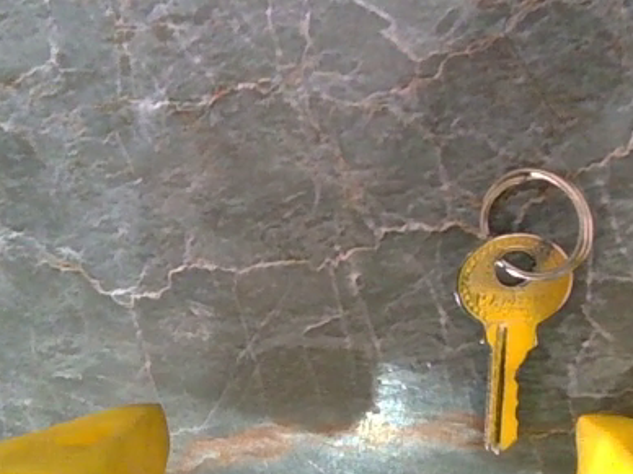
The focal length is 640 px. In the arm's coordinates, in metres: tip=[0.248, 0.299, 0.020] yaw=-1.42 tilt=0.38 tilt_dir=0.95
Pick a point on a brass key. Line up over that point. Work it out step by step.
Brass key: pixel (506, 316)
Going straight down, the gripper lands at: (380, 418)
Offset right in the image ≈ 0.018 m
Offset up in the image ≈ 0.019 m
Image right, in the arm's axes = (cos(yaw), sin(yaw)) = (cos(-1.42), sin(-1.42)) = (0.150, -0.989)
Image up, in the arm's axes = (-sin(yaw), cos(yaw)) = (0.989, 0.150)
Move = offset right · image right + offset up · image up = 0.018 · (0.150, -0.989) + 0.019 · (0.989, 0.150) = (0.021, -0.015) m
Target = tip + move = (0.248, 0.299) + (0.021, -0.015) = (0.269, 0.284) m
Distance to move = √(0.021² + (-0.015)²) = 0.026 m
Already lined up (within 0.02 m)? 0.026 ≥ 0.02, so no
